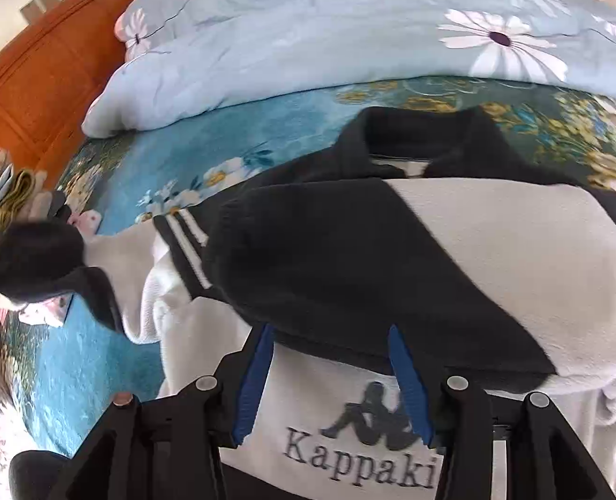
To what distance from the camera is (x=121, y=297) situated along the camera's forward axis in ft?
0.90

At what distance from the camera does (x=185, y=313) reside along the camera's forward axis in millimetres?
226

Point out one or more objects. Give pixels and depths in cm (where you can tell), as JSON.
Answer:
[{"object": "black-and-white fleece sweatshirt", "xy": [519, 260], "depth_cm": 14.7}, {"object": "teal floral bedspread", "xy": [217, 138], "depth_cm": 40.4}, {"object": "orange wooden headboard", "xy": [33, 86]}, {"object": "pale blue flowered duvet", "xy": [354, 25], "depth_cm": 37.9}]

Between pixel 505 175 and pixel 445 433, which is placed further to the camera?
pixel 505 175

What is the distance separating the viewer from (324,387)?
18.0 cm

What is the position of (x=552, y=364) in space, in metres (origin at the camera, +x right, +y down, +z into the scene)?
(0.132, 0.063, 0.105)

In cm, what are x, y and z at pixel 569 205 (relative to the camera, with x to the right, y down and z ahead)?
(18.1, -3.2, 13.8)

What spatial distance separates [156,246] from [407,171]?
271 millimetres

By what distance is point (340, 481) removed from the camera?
0.466 ft

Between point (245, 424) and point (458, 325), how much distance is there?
0.13 m

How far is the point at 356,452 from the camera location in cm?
15.0

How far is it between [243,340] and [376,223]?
5.18 inches

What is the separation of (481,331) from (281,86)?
0.41 metres

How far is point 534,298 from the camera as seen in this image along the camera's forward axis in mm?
130

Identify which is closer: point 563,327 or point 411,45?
point 563,327

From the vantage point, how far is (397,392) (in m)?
0.16

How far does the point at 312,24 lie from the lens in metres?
0.42

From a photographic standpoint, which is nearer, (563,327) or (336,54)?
(563,327)
